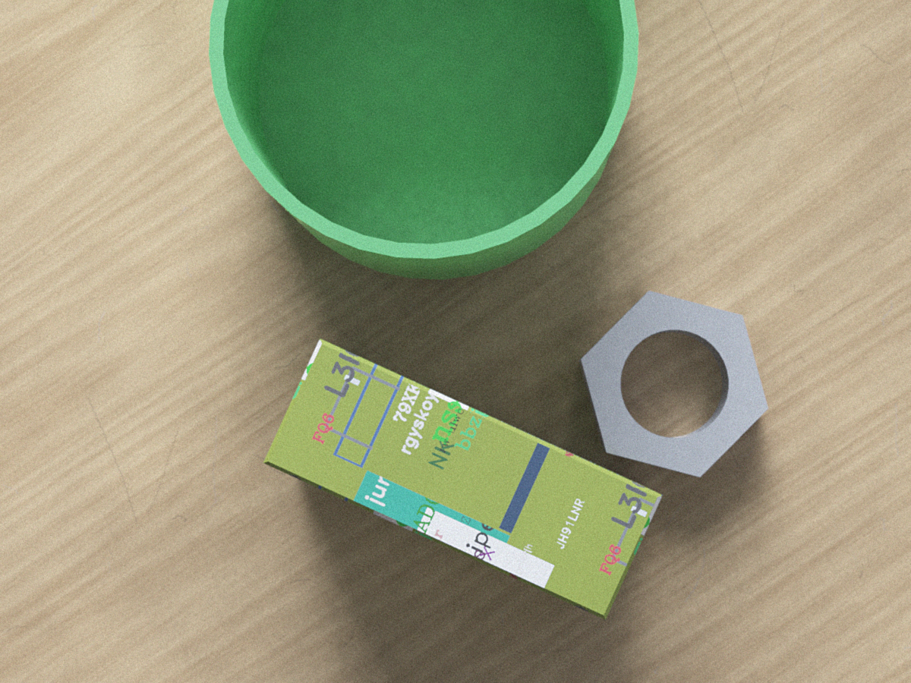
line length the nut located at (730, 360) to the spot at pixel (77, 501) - 0.158 m.
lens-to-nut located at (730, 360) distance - 0.678 m.
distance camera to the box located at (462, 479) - 0.613 m.
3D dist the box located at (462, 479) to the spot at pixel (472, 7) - 0.137 m.
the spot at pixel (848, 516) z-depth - 0.697 m.
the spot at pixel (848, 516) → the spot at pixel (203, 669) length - 0.157 m.
